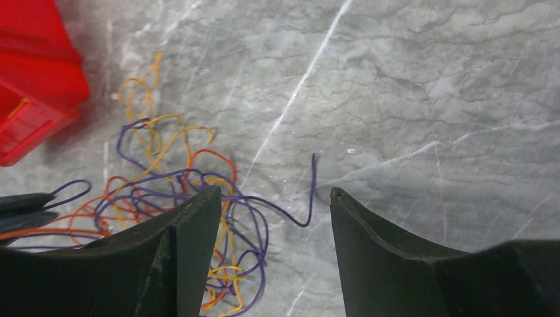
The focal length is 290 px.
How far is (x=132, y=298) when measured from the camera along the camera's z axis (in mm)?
66

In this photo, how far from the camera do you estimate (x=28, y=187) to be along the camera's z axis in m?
0.310

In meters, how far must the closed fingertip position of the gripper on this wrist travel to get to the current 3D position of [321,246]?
0.062

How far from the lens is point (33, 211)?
0.155m

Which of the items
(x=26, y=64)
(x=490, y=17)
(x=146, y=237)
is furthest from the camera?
(x=26, y=64)

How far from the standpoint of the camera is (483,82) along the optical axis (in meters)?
0.142

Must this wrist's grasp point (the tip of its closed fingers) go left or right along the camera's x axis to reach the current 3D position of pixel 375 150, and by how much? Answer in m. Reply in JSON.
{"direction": "right", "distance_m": 0.058}

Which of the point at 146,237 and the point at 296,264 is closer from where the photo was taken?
the point at 146,237

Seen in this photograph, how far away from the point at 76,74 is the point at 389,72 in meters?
0.254

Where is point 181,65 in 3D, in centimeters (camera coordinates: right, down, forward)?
(-7.6, -6.8, 21.1)

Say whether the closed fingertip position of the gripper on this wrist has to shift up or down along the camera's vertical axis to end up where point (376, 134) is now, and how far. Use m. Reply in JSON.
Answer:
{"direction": "up", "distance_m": 0.032}

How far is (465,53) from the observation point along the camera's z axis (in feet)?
0.472

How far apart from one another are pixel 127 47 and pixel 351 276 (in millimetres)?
236

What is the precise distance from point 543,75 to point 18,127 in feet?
1.159

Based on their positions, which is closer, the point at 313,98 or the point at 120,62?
the point at 313,98

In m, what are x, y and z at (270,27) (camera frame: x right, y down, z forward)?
(-0.009, -0.082, 0.181)

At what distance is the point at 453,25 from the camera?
0.144m

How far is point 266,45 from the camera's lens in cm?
18.4

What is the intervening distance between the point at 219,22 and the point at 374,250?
0.589 feet

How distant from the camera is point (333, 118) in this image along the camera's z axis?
0.569 ft

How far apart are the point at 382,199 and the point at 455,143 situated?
50 mm

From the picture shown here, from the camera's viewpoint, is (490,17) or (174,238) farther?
(490,17)

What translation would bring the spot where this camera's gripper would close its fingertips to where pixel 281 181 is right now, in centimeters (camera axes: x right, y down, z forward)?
(0.3, -0.3, 4.3)

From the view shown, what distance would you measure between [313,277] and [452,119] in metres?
0.129

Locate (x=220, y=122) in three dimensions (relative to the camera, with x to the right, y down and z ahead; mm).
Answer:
(-46, -25, 204)

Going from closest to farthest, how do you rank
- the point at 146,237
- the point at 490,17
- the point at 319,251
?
the point at 146,237, the point at 490,17, the point at 319,251

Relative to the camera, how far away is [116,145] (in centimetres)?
24.8
